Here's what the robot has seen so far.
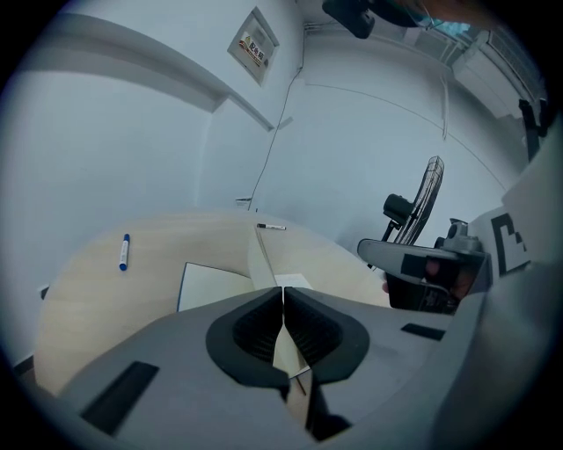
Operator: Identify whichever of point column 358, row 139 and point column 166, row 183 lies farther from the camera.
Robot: Point column 358, row 139
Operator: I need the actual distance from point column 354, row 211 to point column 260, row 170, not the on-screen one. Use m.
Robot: Approximately 1.16 m
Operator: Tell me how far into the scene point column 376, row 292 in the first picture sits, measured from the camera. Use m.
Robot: Approximately 0.37 m
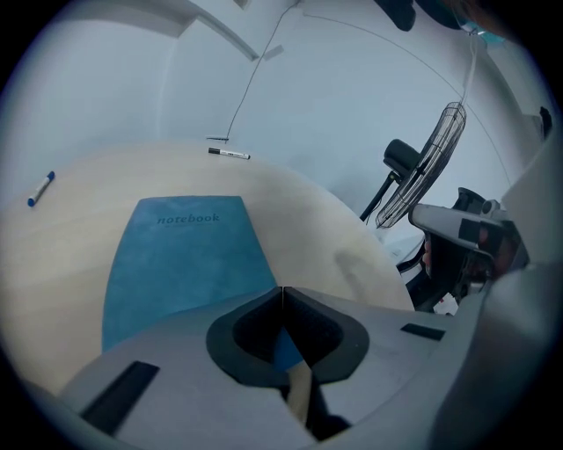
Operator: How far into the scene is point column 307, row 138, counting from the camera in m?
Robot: Approximately 1.10 m
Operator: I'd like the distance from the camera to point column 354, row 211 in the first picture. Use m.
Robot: Approximately 1.36 m
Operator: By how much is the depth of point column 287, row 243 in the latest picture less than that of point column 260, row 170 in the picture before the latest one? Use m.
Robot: 1.25 m
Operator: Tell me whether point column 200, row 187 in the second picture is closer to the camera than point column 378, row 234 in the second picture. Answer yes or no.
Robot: Yes
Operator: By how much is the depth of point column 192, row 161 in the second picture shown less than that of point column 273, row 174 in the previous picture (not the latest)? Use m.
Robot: 1.23 m
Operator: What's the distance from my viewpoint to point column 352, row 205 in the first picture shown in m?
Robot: Approximately 1.35 m
